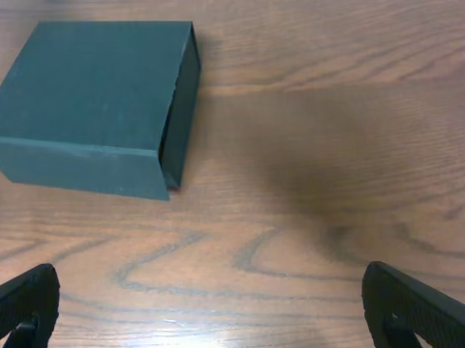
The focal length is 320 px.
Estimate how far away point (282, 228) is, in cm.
34.7
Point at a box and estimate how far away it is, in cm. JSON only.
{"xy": [85, 122], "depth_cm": 31.3}
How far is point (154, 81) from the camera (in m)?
0.325
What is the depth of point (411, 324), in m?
0.071
